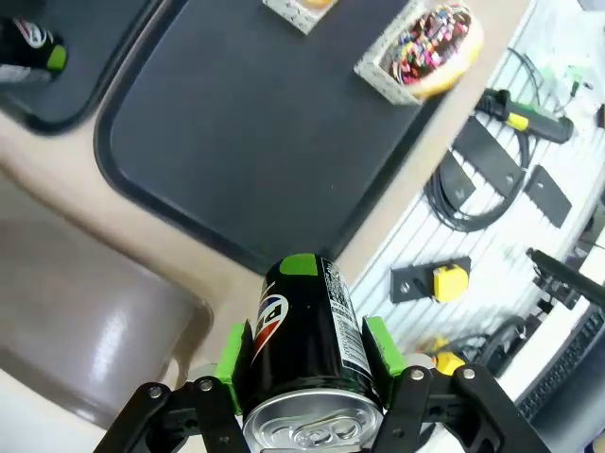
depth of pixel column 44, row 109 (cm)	24.0
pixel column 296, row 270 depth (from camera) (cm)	16.1
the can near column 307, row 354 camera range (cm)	10.8
